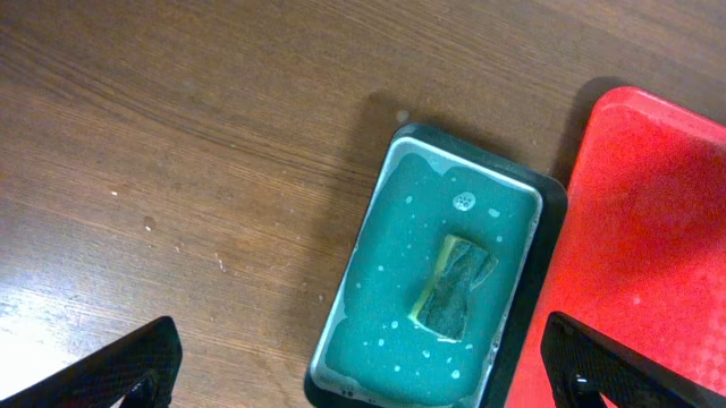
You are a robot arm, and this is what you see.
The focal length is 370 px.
what depth is the point at 334,274 at
Answer in a sentence. Seen from the camera, the point at 334,274 lies at a depth of 36.2 cm.
please estimate depth for the point at 492,160
Answer in a sentence. The point at 492,160 lies at roughly 37.3 cm from the camera.
What is the depth value of the sponge @ 456,287? Answer in a sentence. The distance from the camera to the sponge @ 456,287 comes out to 36.1 cm.
What distance is the point at 175,311 from the camera at? Answer in a sentence. The estimated depth of the point at 175,311 from the camera is 34.0 cm.
Compare the depth of the point at 114,196 and the point at 177,343; which is closer to the camera? Answer in a sentence. Checking the point at 114,196 against the point at 177,343, the one with less depth is the point at 177,343.
How far away from the viewer does the point at 266,228 sit? Answer in a sentence. The point at 266,228 is at a depth of 35.5 cm.
